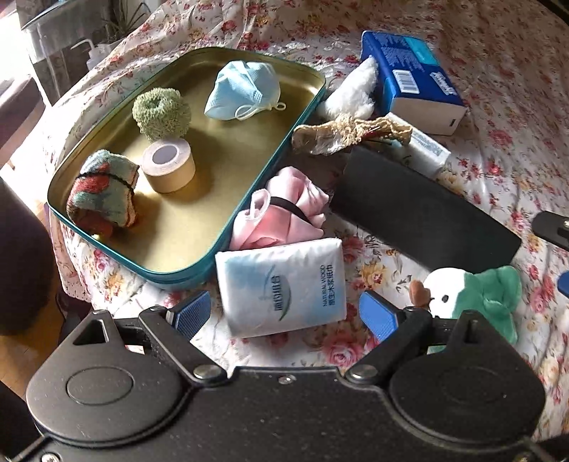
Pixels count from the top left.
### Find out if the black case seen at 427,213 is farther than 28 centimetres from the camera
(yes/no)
No

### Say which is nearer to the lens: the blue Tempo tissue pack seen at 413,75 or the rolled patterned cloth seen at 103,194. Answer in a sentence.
When the blue Tempo tissue pack seen at 413,75 and the rolled patterned cloth seen at 103,194 are compared by distance to the camera, the closer is the rolled patterned cloth.

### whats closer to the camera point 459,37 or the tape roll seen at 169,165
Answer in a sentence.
When point 459,37 and the tape roll seen at 169,165 are compared by distance to the camera, the closer is the tape roll seen at 169,165.

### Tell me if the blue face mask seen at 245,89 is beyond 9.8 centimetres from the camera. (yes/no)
Yes

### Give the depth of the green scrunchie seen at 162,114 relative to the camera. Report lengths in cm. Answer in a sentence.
From where the picture was taken, the green scrunchie seen at 162,114 is about 20.1 centimetres away.

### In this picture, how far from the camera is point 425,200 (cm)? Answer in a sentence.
The estimated depth of point 425,200 from the camera is 18.4 centimetres.

